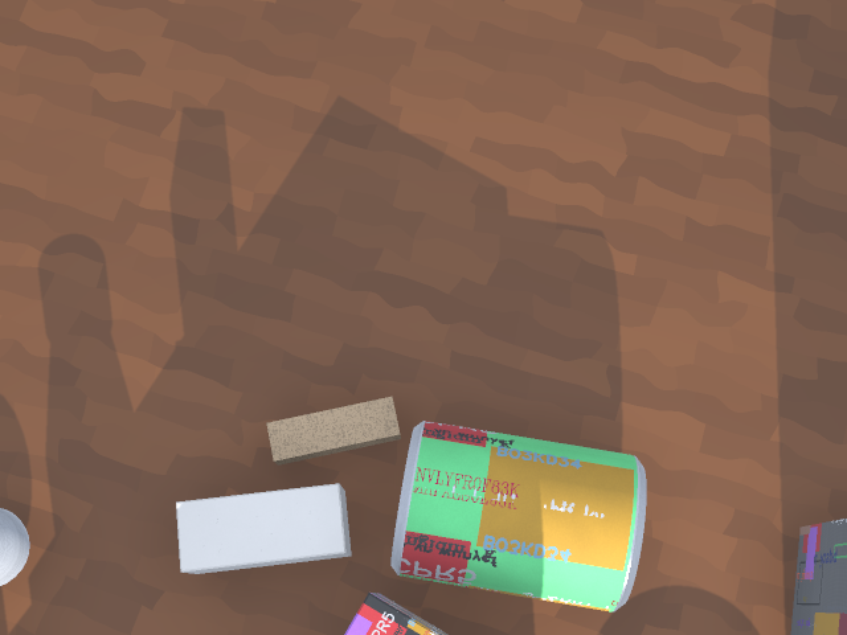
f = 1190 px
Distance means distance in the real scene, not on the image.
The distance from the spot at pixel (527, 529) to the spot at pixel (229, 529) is 140 mm.
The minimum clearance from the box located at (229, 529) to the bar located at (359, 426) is 17 mm.
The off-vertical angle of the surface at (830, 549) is 0°.
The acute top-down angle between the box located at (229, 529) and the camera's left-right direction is 7°.
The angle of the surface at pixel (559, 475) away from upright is 60°.
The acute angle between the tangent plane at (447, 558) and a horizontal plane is 46°.
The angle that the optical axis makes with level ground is 77°.
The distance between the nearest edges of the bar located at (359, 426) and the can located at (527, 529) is 8 mm.
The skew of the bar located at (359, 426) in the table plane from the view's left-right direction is 12°.
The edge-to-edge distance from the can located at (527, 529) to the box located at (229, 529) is 21 mm.
